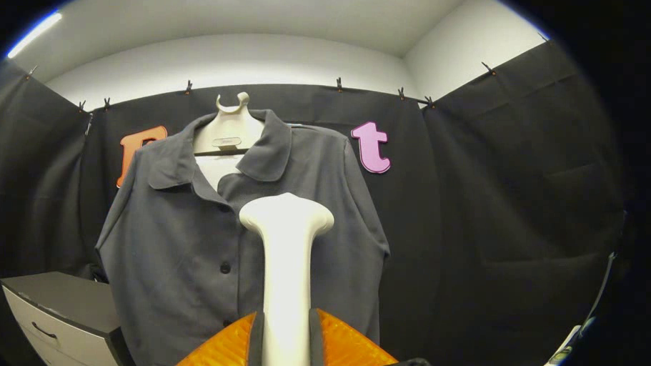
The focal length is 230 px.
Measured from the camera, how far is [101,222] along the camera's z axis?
2.572 feet

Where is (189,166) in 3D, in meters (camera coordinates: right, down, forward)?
(-0.209, -0.037, 0.321)

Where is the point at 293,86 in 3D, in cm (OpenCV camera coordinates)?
(-15.2, -62.2, 118.8)

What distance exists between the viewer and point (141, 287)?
24.4cm

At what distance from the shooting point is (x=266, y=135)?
1.211ft

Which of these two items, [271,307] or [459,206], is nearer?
[271,307]

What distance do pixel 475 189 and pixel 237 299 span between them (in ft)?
3.783

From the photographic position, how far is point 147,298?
0.240m

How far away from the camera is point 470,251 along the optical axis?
93.8 cm

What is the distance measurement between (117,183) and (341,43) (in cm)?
203.9

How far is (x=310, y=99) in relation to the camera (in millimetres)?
1167

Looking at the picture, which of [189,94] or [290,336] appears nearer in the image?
[290,336]

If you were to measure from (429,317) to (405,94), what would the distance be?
154.4 cm

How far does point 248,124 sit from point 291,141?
97mm

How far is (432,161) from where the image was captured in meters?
1.202

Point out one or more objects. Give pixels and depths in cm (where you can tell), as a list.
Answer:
- pale hanger [229, 136]
- shirt [181, 247]: 28.6 cm
- steamer [285, 284]: 13.4 cm

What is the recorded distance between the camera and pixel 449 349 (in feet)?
2.574

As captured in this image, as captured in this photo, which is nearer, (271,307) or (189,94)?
(271,307)
